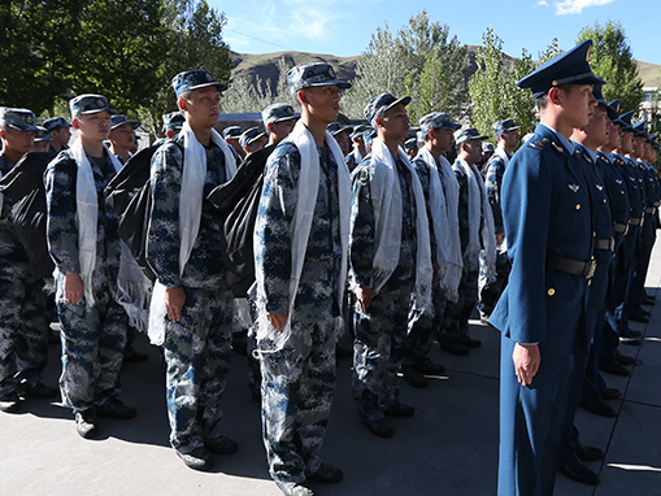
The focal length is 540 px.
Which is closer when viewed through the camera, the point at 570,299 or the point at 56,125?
the point at 570,299

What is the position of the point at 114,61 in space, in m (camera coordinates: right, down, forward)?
(-8.92, -7.88, 23.49)

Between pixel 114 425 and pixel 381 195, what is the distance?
2.42 meters

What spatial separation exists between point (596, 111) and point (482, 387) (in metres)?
2.34

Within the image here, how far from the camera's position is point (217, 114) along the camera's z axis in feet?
11.2

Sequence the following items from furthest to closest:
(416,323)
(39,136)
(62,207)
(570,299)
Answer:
(39,136) → (416,323) → (62,207) → (570,299)

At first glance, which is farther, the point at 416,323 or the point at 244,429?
the point at 416,323

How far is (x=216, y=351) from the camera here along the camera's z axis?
3.56 meters

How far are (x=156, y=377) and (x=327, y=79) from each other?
3193 millimetres

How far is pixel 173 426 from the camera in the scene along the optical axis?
3437 millimetres

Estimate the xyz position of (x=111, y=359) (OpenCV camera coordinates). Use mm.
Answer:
(-1538, 777, 4170)

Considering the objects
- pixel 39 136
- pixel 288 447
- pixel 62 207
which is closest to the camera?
pixel 288 447

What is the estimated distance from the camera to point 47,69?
70.4 feet

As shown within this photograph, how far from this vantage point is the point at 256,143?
5900 mm

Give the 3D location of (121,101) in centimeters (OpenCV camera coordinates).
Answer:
(-899, -644, 2453)

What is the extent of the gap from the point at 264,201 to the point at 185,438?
5.13 feet

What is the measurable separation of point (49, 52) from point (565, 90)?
2303 centimetres

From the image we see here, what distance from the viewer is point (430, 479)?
10.3 ft

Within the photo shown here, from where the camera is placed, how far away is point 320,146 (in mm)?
2998

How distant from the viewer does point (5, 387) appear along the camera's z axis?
4336mm

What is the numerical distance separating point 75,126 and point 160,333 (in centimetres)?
172

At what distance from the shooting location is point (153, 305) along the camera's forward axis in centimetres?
343

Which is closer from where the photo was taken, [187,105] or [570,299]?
[570,299]
